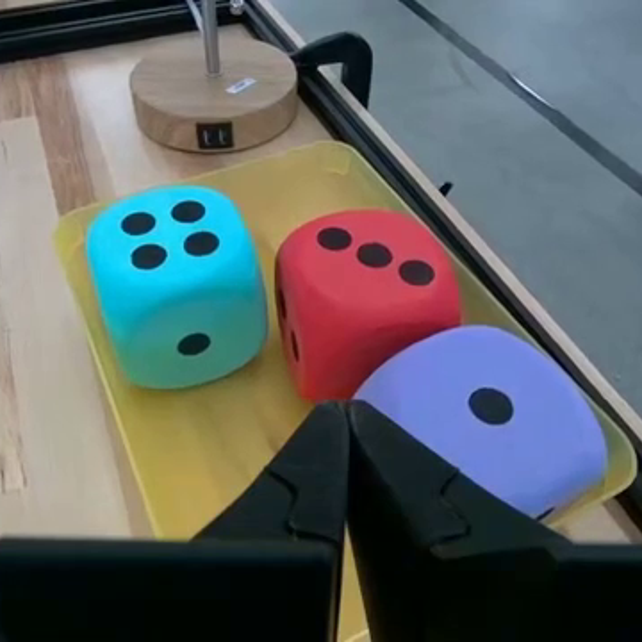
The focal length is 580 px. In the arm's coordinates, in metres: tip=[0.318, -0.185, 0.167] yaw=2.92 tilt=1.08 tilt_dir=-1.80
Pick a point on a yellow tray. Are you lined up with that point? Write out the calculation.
Yellow tray: pixel (181, 457)
Going straight down, the gripper lands: below the image
Gap right in the image ~ -0.064 m
Gap up in the image ~ 0.088 m
Image right, in the arm's axes = (cos(yaw), sin(yaw)) = (cos(2.92), sin(2.92)) = (-0.976, 0.220)
Image up, in the arm's axes = (-sin(yaw), cos(yaw)) = (-0.220, -0.976)
Move = gap right * image right + gap up * image up = -0.064 * (-0.976, 0.220) + 0.088 * (-0.220, -0.976) = (0.043, -0.100) m
New position = tip + move = (0.318, -0.185) + (0.043, -0.100) = (0.361, -0.285) m
Distance to move = sqrt(0.043**2 + (-0.100)**2) = 0.109 m
Lined up (within 0.02 m)? 0.109 >= 0.02, so no
